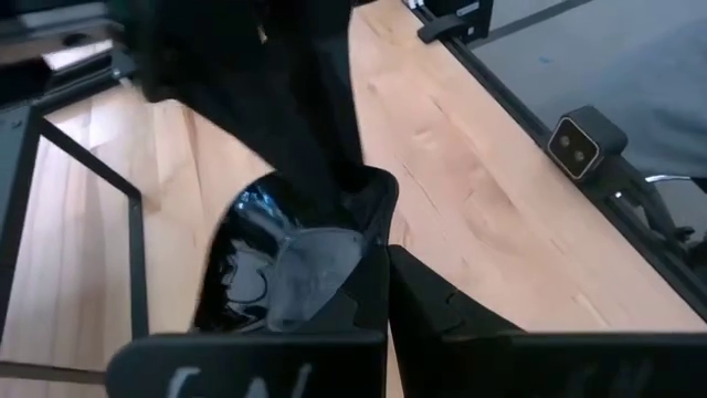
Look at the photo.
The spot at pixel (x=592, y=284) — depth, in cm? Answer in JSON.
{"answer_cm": 27.8}
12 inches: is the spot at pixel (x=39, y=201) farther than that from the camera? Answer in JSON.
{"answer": true}
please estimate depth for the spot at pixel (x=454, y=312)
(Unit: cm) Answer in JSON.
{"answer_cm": 6.5}
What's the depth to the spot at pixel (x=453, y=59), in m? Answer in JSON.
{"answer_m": 0.437}
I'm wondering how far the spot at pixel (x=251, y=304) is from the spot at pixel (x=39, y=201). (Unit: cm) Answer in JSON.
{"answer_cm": 46.5}
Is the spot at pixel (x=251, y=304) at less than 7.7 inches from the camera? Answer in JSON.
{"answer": true}
